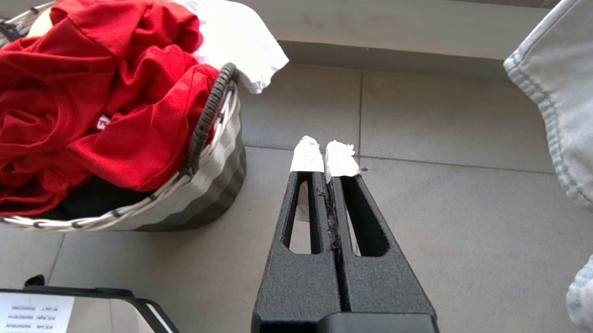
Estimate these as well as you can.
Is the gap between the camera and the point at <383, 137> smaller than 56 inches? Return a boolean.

true

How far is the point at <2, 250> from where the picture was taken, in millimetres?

The camera is 714 millimetres from the point at <2, 250>.

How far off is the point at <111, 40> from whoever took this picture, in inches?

Around 13.6 inches.

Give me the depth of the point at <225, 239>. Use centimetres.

About 70.1 centimetres from the camera.

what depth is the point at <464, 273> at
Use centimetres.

Close to 65.8 centimetres.

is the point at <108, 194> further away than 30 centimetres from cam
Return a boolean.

true

